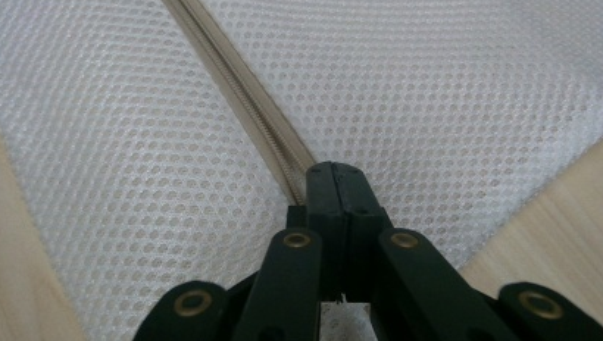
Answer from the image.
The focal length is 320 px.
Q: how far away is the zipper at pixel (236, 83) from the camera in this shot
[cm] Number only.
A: 12.3
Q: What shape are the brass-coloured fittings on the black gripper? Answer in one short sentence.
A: They are round, like rings.
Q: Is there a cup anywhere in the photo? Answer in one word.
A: No
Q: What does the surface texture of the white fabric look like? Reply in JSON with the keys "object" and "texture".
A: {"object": "white fabric", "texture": "mesh with many small holes"}
